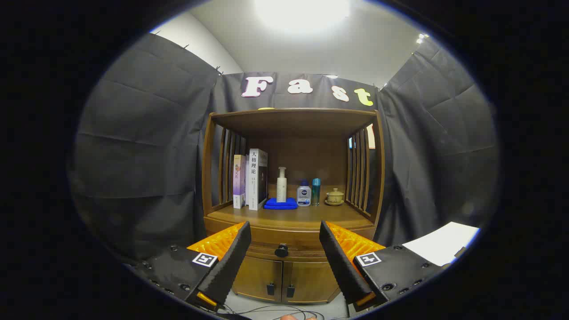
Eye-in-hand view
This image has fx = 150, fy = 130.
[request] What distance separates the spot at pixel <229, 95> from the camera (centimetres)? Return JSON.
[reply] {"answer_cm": 116.8}
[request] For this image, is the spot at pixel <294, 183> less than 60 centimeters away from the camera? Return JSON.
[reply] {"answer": false}
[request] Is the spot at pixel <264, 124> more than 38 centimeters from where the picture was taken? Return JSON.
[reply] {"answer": true}
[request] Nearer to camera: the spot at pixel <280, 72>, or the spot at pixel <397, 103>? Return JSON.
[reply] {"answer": "spot at pixel <397, 103>"}
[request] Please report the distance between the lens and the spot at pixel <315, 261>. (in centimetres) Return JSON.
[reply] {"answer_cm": 33.9}
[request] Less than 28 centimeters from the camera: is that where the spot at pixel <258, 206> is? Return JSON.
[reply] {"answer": false}
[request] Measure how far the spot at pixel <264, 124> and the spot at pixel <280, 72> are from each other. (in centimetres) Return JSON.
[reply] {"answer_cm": 138.3}
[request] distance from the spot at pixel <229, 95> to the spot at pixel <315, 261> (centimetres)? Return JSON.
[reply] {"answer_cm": 152.7}
